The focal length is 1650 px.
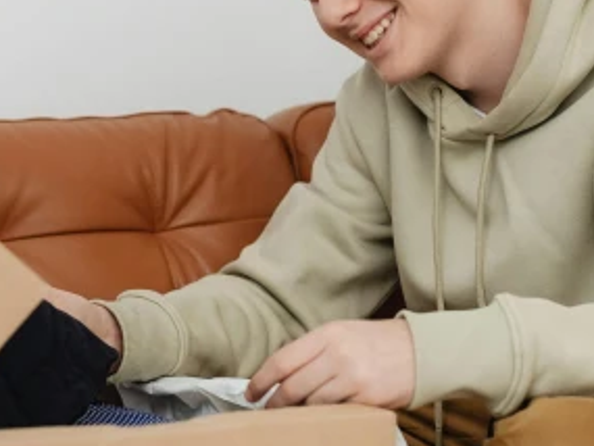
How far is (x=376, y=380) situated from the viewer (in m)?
1.40

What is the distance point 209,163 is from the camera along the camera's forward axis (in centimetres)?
208

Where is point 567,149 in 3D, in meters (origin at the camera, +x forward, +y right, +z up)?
(1.70, 0.28, 0.08)

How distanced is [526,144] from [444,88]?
0.13m

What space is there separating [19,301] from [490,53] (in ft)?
2.45

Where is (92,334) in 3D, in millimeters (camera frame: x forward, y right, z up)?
(1526, -190, -104)

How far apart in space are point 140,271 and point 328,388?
617 millimetres

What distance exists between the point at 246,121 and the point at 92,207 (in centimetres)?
28

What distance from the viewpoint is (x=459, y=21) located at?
177 centimetres

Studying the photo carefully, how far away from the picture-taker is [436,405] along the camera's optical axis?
1629 mm

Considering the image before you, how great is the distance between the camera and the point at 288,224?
195 cm

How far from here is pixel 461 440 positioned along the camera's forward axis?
5.33 ft

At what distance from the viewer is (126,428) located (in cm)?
126

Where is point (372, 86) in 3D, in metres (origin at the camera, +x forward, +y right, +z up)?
(1.96, 0.09, 0.16)

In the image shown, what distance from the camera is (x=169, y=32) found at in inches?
93.1

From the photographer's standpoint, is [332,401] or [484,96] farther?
[484,96]

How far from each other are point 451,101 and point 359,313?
311 millimetres

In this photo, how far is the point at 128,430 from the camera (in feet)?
4.12

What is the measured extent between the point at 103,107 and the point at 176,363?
67 centimetres
